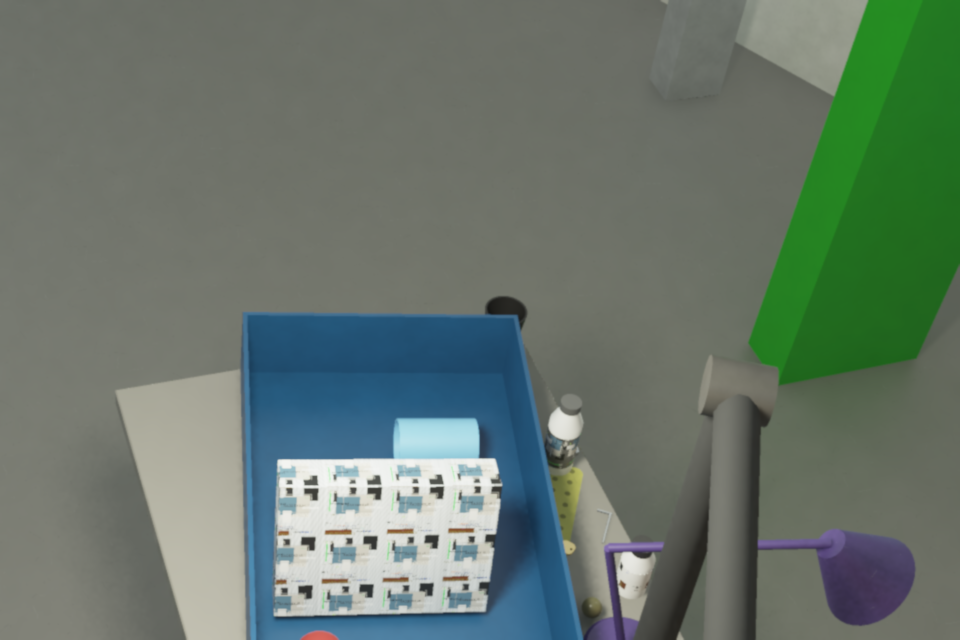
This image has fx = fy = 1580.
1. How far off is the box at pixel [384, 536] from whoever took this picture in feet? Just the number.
6.5
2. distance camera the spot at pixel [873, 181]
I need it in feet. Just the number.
10.4
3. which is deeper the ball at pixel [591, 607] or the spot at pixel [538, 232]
spot at pixel [538, 232]
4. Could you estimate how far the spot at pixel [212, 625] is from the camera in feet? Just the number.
6.6
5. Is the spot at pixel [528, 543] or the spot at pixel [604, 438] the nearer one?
spot at pixel [528, 543]
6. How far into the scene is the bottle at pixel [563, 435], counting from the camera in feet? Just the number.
7.3
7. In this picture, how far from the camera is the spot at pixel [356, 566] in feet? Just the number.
6.5
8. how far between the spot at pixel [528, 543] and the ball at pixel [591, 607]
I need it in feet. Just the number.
0.5
